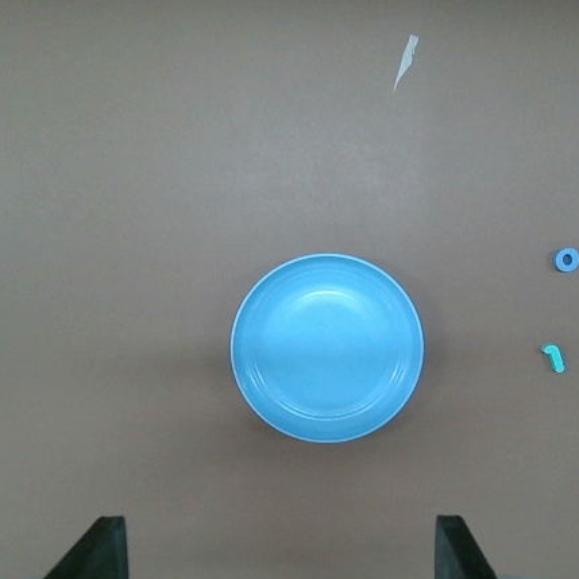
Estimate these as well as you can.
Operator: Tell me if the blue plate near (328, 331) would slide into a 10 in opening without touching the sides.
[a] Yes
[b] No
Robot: a
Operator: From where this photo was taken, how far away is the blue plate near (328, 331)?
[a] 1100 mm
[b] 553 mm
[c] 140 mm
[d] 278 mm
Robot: b
